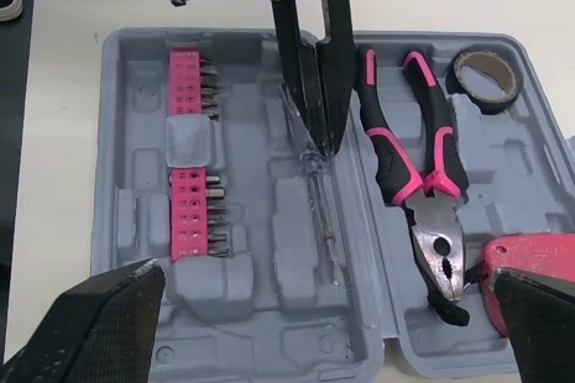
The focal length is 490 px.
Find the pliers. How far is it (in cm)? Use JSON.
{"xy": [430, 198], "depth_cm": 24.5}
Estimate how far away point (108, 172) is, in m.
0.23
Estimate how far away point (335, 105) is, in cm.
21.7
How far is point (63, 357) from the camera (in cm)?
6.2
